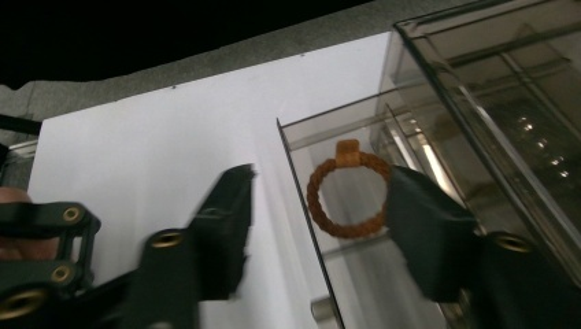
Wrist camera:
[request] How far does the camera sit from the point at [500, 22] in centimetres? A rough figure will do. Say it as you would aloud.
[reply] Fifteen centimetres
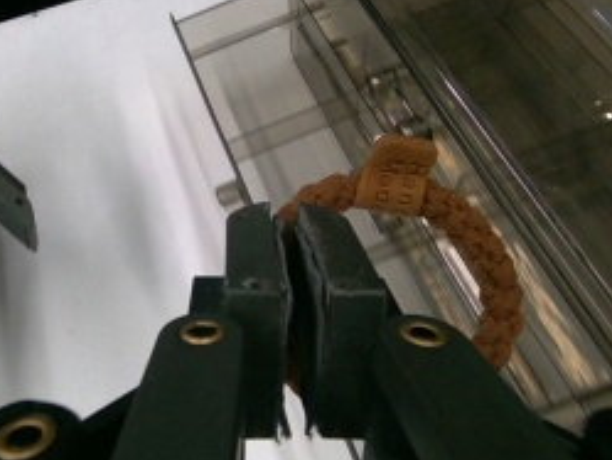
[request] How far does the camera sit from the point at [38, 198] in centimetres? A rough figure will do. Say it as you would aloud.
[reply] Twenty-nine centimetres
